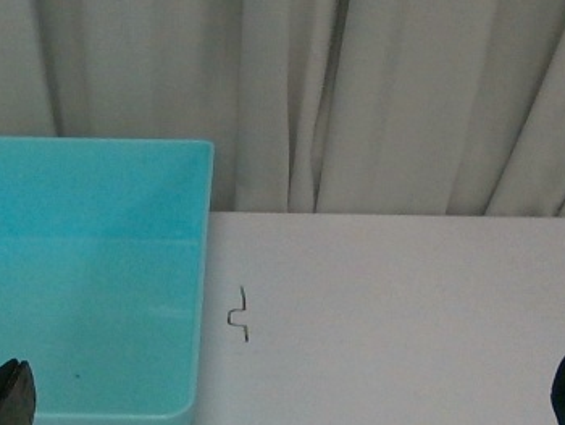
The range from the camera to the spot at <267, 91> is 53 cm.
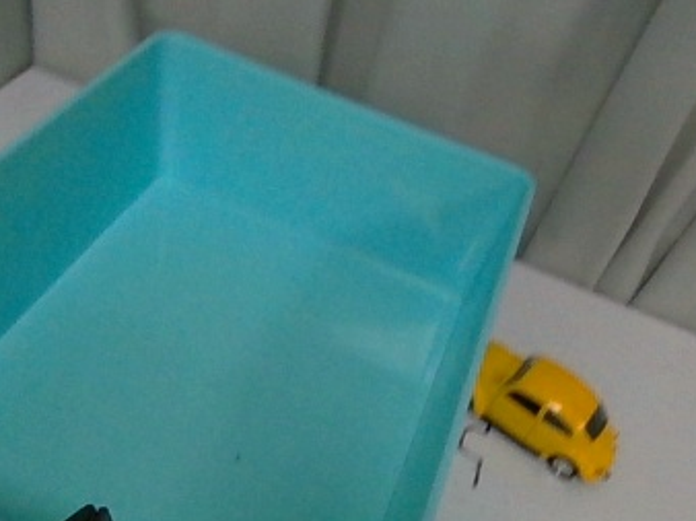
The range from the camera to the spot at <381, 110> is 54 cm.
